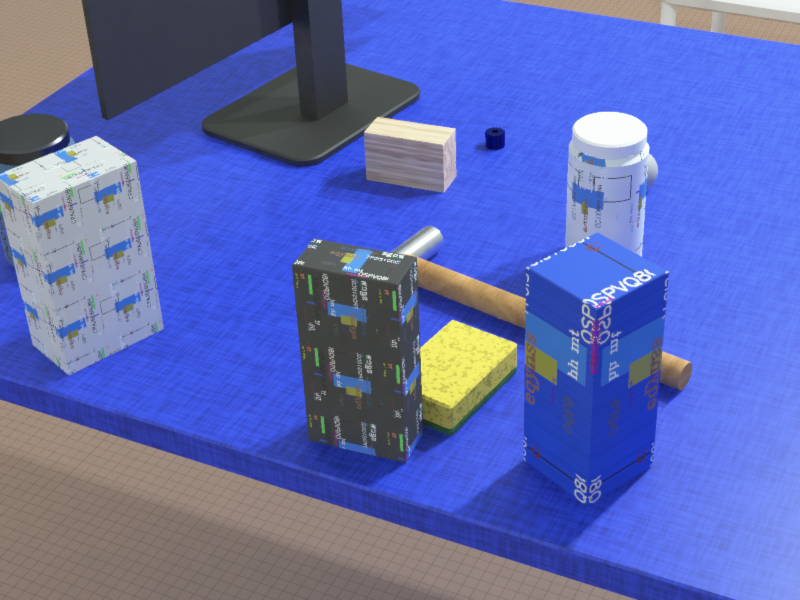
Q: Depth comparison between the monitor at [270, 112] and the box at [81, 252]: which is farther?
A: the monitor
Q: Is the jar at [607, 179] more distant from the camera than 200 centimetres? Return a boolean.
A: false
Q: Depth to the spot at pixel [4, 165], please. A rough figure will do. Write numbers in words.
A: one hundred thirty centimetres
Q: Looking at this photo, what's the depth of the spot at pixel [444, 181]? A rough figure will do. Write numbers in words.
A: one hundred forty-five centimetres
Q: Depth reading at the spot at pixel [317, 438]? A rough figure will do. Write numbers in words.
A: one hundred thirteen centimetres
